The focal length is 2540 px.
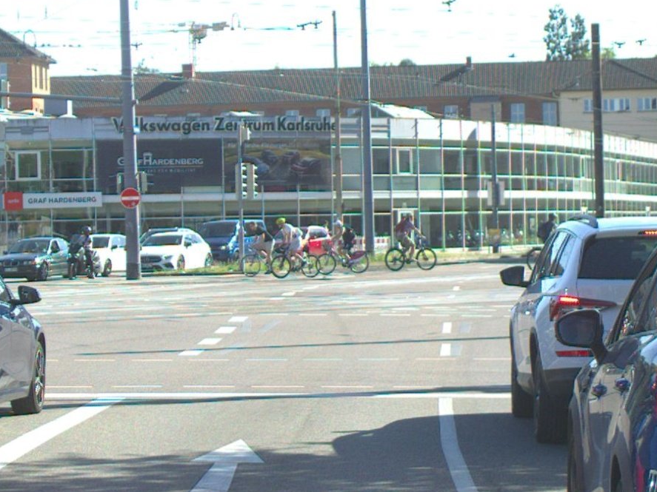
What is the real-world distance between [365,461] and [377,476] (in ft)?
3.29

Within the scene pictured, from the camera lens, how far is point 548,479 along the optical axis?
624 inches

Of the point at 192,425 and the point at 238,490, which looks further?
the point at 192,425

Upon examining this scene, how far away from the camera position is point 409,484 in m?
15.4

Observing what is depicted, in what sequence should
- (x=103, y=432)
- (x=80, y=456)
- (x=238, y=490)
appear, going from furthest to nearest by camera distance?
(x=103, y=432) → (x=80, y=456) → (x=238, y=490)

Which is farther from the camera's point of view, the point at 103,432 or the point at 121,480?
the point at 103,432

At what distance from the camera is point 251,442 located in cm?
1855

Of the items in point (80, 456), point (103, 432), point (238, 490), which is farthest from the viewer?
point (103, 432)

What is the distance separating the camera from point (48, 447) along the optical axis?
17.7m

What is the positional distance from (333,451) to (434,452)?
2.38 ft

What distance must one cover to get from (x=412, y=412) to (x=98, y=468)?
19.8 feet

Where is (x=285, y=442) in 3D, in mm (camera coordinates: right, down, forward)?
(-316, 1433, 18567)

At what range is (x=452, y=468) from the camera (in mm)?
16419

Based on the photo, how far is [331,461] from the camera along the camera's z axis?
671 inches

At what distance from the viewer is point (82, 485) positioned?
15.2m

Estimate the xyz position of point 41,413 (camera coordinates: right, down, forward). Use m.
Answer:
(-2.40, 1.39, 21.16)

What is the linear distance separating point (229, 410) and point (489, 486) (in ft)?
22.4

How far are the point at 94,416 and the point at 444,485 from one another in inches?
239

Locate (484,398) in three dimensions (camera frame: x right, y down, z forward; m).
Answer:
(1.44, 1.41, 23.76)

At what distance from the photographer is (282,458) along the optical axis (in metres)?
17.2

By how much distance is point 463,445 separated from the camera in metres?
18.3

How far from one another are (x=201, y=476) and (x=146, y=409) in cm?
617

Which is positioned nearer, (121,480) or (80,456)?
(121,480)
